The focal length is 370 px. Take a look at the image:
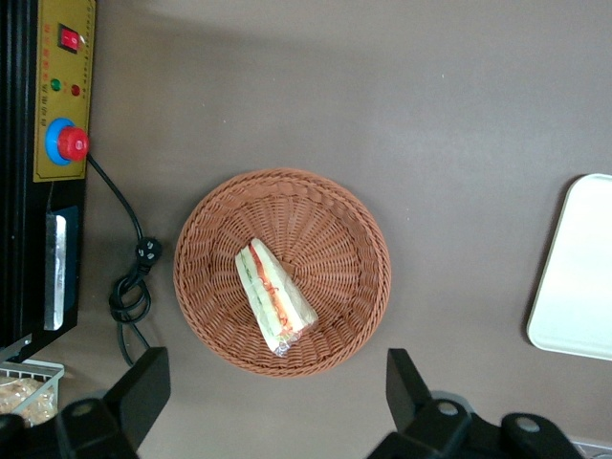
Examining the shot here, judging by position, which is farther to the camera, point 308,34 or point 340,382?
point 340,382

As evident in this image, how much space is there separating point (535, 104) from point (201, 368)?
624 millimetres

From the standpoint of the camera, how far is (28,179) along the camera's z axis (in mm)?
412

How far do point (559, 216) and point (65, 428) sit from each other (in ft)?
1.985

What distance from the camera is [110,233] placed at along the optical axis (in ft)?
1.814

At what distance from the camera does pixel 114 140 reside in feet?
1.723

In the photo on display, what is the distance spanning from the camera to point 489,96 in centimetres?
49.7

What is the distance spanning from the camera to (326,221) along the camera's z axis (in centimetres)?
52.9

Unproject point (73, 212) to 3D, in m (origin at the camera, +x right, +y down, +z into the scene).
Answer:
(-0.321, -0.030, 0.502)

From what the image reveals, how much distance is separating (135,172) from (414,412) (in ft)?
1.731

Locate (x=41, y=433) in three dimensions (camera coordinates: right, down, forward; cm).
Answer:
(-7.4, 5.5, 10.2)

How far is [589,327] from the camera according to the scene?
21.74 inches

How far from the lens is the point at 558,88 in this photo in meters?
0.493

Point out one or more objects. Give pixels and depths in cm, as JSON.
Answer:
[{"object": "basket", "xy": [337, 229], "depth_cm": 53.2}]

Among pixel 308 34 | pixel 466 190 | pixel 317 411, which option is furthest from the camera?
pixel 317 411

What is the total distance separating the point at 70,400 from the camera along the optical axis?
611mm

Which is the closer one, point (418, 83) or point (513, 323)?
point (418, 83)

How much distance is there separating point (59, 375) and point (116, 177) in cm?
33.2
